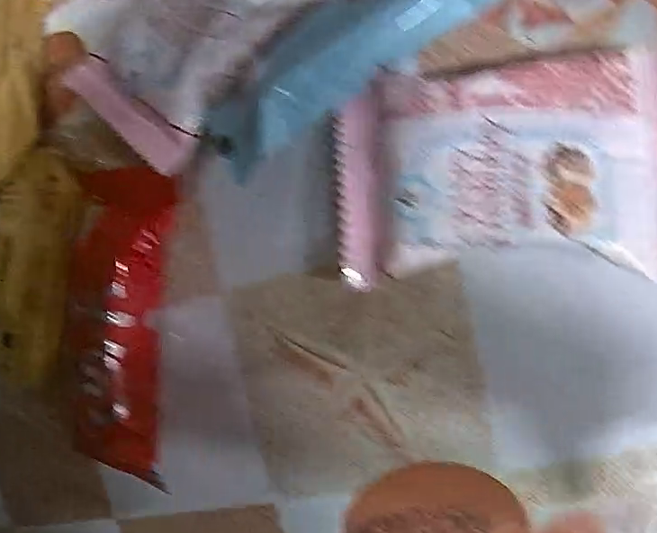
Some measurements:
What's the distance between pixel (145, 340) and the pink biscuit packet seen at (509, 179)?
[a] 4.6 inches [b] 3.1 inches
[a] 4.6 inches
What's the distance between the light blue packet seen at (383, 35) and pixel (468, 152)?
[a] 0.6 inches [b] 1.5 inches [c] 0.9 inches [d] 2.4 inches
[b] 1.5 inches
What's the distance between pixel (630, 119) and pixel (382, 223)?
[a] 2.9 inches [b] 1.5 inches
[a] 2.9 inches
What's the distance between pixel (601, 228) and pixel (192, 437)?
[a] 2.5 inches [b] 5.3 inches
[b] 5.3 inches
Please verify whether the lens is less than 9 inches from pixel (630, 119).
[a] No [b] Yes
[b] Yes
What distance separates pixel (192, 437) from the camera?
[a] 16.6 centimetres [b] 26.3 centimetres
[a] 16.6 centimetres
